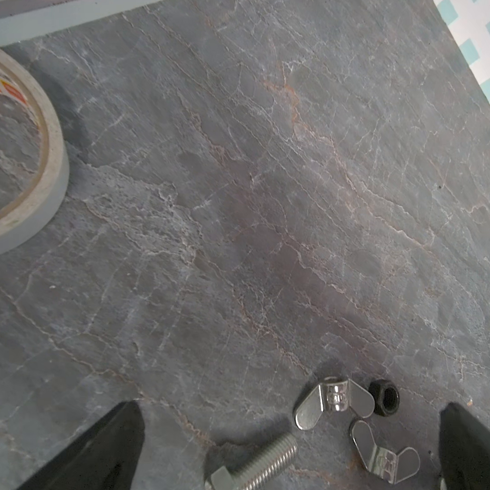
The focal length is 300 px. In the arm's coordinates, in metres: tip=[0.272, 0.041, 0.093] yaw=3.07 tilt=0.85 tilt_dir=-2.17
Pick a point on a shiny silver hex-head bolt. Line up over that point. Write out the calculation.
Shiny silver hex-head bolt: at (234, 487)
Where the gripper would land: (205, 383)
Offset right in the image: about 0.011 m
Offset up in the image: about -0.042 m
Image right, in the arm's axes = (cos(yaw), sin(yaw)) = (cos(3.07), sin(3.07)) = (-0.997, 0.072)
Image up, in the arm's axes = (-sin(yaw), cos(yaw)) = (-0.072, -0.997)
Move = offset right * image right + offset up * image up = 0.011 * (-0.997, 0.072) + (-0.042) * (-0.072, -0.997) = (-0.008, 0.043) m
Goal = tip + move = (0.272, 0.041) + (-0.008, 0.043) = (0.264, 0.084) m
Length of the move = sqrt((-0.008)^2 + 0.043^2) = 0.044 m
Lined up before the move (within 0.02 m)? 0.044 >= 0.02, so no
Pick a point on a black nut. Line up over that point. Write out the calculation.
Black nut: at (384, 390)
Where the gripper would land: (205, 383)
Offset right in the image: about 0.125 m
Offset up in the image: about -0.012 m
Image right, in the arm's axes = (cos(yaw), sin(yaw)) = (cos(3.07), sin(3.07)) = (-0.997, 0.072)
Image up, in the arm's axes = (-sin(yaw), cos(yaw)) = (-0.072, -0.997)
Move = offset right * image right + offset up * image up = 0.125 * (-0.997, 0.072) + (-0.012) * (-0.072, -0.997) = (-0.124, 0.021) m
Goal = tip + move = (0.272, 0.041) + (-0.124, 0.021) = (0.148, 0.062) m
Length of the move = sqrt((-0.124)^2 + 0.021^2) = 0.126 m
Lined up before the move (within 0.02 m)? 0.126 >= 0.02, so no
